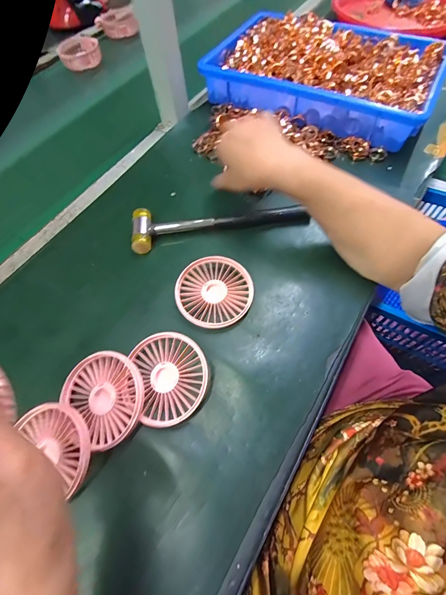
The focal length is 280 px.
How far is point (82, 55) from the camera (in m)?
0.618
